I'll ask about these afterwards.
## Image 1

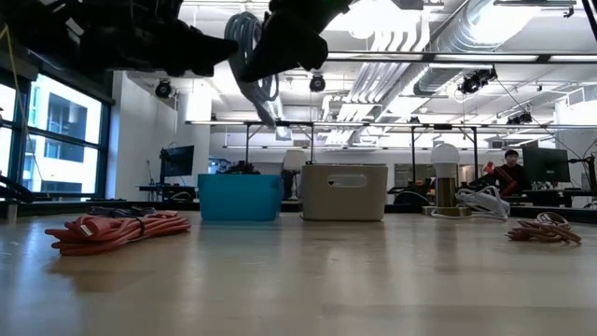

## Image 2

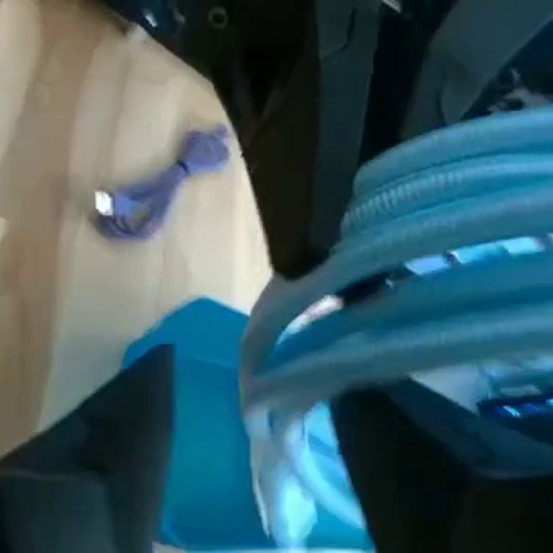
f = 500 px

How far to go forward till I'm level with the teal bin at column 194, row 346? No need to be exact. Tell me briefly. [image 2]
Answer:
6 inches in the pointing direction.
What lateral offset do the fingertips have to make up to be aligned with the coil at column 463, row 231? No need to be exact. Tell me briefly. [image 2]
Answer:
About 1 inch right.
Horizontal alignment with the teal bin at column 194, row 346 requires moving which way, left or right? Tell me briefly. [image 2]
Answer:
Looks like left.
